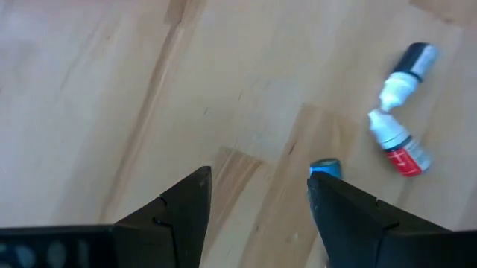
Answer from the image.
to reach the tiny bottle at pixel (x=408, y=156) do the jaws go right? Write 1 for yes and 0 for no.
1
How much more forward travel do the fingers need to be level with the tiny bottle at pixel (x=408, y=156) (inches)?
The tiny bottle at pixel (x=408, y=156) is 1.6 in ahead.
